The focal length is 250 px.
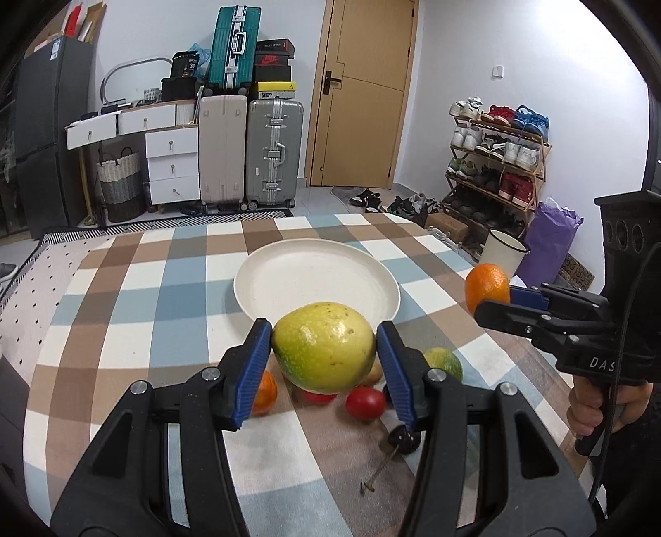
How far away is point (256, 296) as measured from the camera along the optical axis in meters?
0.338

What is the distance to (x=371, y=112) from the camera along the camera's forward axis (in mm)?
2214

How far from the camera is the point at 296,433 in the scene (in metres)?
0.193

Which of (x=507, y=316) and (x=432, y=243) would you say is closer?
(x=507, y=316)

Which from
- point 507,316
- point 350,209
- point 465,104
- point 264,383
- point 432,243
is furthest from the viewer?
point 350,209

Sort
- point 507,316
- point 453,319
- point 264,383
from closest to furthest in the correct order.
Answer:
point 507,316
point 264,383
point 453,319

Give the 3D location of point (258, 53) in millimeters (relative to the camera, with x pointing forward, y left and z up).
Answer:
(1300, 456, 1449)

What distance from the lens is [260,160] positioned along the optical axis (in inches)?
63.76

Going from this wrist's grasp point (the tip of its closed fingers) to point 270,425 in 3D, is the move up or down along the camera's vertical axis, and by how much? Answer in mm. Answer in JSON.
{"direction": "down", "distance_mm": 118}

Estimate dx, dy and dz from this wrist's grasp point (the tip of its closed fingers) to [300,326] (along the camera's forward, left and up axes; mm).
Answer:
(-21, 10, 6)

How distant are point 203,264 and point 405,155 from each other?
8.917 ft

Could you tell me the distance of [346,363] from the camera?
101 millimetres

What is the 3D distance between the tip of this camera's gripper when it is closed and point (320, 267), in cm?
28.3

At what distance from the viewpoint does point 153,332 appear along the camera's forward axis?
0.257 meters

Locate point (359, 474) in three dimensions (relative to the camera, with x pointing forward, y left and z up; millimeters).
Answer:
(160, -31, -186)

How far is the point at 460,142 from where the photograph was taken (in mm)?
1515

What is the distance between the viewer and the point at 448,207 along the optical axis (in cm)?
183.1

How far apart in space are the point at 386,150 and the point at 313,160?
81.8cm

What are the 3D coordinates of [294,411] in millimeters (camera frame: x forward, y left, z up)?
(212, 28, -145)

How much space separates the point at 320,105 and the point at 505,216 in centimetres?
183.7

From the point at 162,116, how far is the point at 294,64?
1.234 m

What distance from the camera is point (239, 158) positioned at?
1584 millimetres

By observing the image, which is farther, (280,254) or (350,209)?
(350,209)

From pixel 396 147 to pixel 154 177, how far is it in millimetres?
2364

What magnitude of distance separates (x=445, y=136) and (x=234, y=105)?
5.977ft

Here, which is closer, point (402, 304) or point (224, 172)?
point (402, 304)

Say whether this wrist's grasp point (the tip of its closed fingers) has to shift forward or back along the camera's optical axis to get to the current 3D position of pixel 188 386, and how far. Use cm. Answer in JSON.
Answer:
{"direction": "back", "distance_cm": 6.5}
